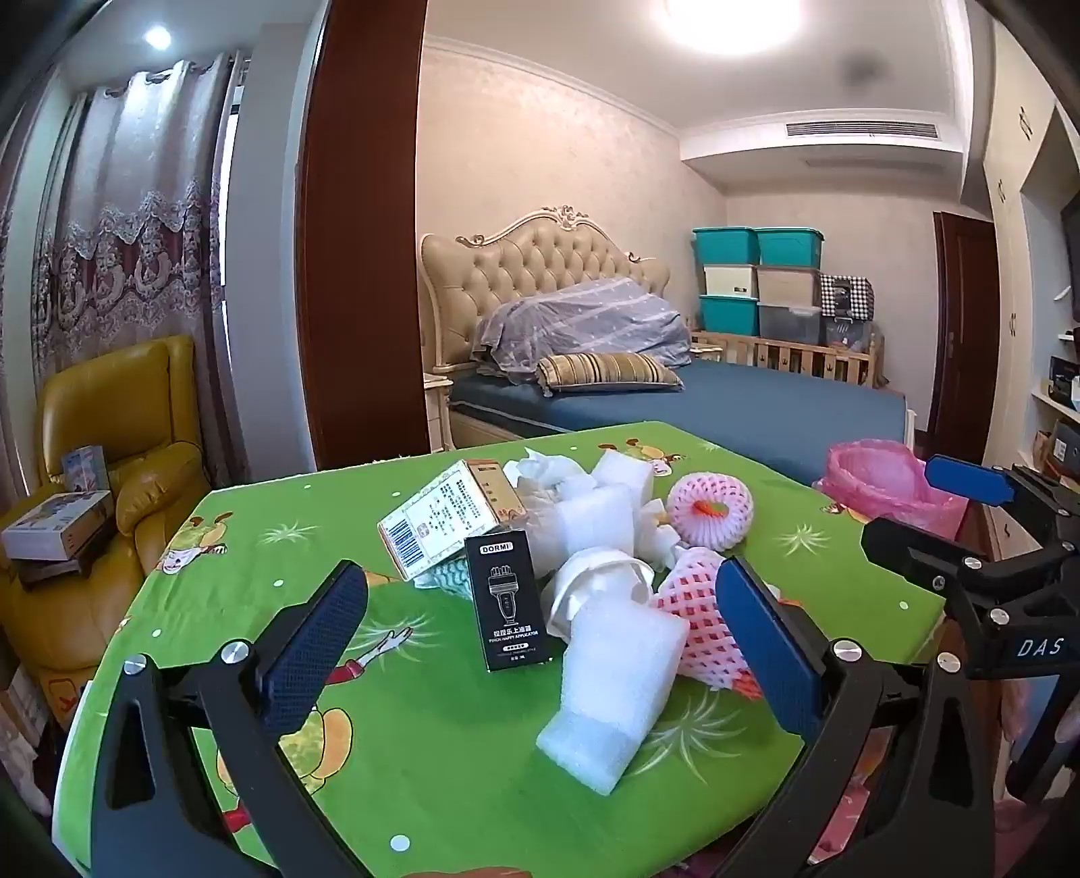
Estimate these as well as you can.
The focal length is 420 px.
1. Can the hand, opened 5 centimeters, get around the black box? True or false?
true
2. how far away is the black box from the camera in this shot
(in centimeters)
23.6
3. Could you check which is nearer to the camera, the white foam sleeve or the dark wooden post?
white foam sleeve
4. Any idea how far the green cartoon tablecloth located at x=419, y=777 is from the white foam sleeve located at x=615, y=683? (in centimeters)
12.1
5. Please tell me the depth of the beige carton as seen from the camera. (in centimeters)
28.0
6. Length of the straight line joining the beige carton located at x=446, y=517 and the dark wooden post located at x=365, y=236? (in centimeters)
76.0
